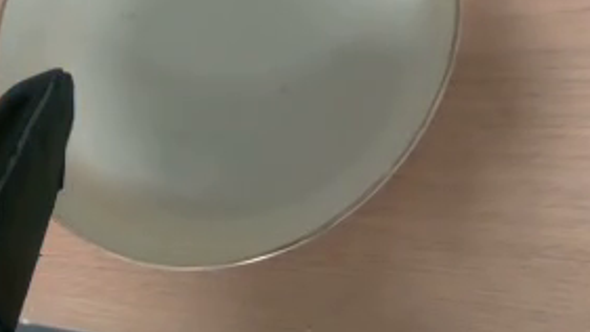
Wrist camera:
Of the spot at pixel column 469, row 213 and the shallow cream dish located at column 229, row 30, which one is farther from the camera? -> the shallow cream dish located at column 229, row 30
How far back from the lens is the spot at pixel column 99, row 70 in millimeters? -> 261 millimetres
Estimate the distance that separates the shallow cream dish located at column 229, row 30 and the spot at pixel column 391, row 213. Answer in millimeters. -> 90 millimetres
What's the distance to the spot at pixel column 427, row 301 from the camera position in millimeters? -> 205 millimetres
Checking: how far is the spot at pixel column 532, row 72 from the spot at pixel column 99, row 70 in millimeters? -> 157 millimetres
